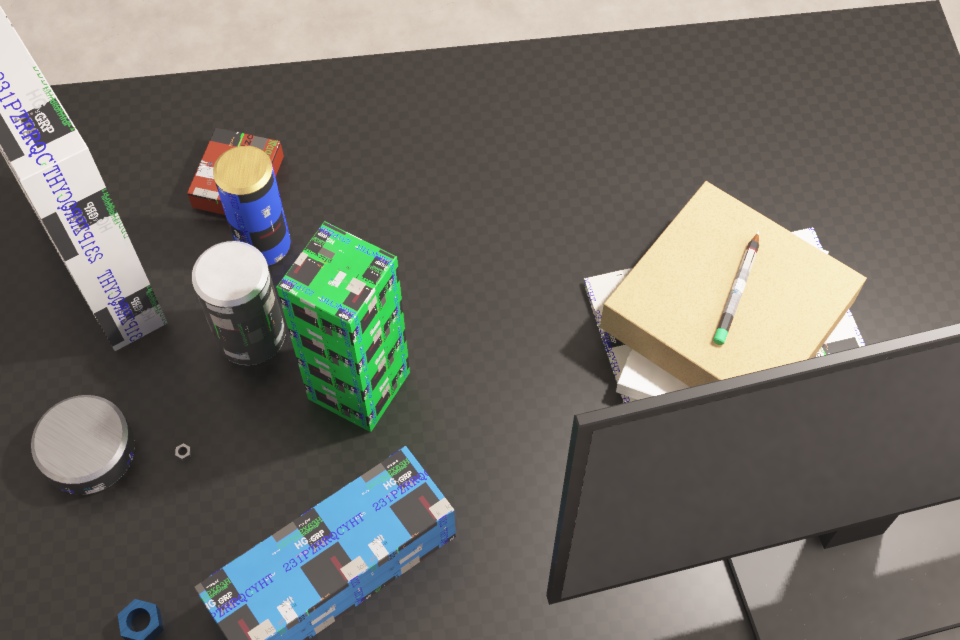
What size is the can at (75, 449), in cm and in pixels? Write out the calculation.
True size ≈ 8.3 cm
Opposite edges: (44, 474), (122, 415)
Size in pixels = √((122 − 44)² + (474 − 415)²) = 98 px
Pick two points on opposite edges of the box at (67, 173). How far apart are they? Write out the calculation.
True size ≈ 5.7 cm
Opposite edges: (26, 197), (92, 160)
Size in pixels = √((92 − 26)² + (197 − 160)²) = 76 px
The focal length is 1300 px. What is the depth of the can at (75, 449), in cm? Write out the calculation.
Depth = focal length × true size / size in pixels = 1300 × 8.3 / 98 = 110.1 cm
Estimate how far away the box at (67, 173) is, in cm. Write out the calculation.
Depth = focal length × true size / size in pixels = 1300 × 5.7 / 76 = 97.5 cm
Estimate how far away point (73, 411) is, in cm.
115.4
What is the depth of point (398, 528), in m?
1.065
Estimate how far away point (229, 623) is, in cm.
102.8
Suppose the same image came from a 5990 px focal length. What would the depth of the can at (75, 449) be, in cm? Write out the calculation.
Depth = focal length × true size / size in pixels = 5990 × 8.3 / 98 = 507.3 cm
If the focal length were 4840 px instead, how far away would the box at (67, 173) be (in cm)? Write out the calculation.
Depth = focal length × true size / size in pixels = 4840 × 5.7 / 76 = 363.0 cm
